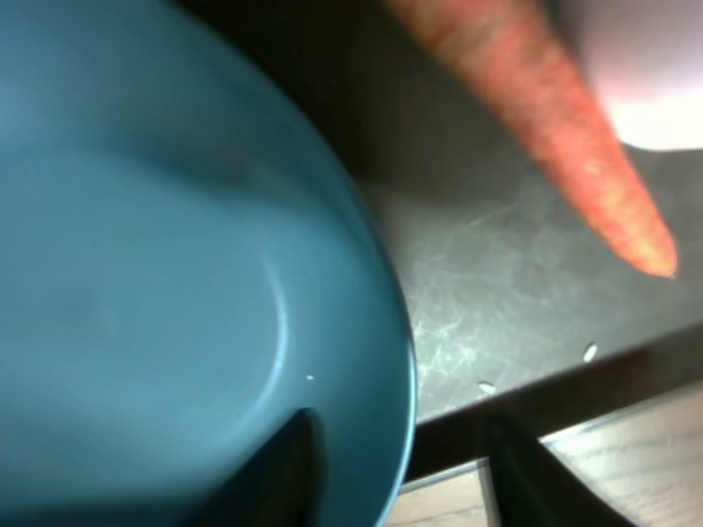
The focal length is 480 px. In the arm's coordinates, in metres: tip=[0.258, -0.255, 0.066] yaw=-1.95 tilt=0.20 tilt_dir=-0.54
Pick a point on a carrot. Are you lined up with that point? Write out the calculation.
Carrot: at (491, 38)
Going straight down, the gripper lands at: (387, 312)
Gap right in the picture ≈ 0.024 m
Gap up in the picture ≈ 0.082 m
Picture right, in the arm's axes = (cos(yaw), sin(yaw)) = (cos(-1.95), sin(-1.95)) = (-0.370, -0.929)
Picture up, in the arm's axes = (-sin(yaw), cos(yaw)) = (0.929, -0.370)
Move = gap right × picture right + gap up × picture up = 0.024 × (-0.370, -0.929) + 0.082 × (0.929, -0.370) = (0.067, -0.053) m
Target = tip + move = (0.258, -0.255) + (0.067, -0.053) = (0.325, -0.308) m
Distance to move = √(0.067² + (-0.053)²) = 0.085 m
Lined up (within 0.02 m)? 0.085 ≥ 0.02, so no
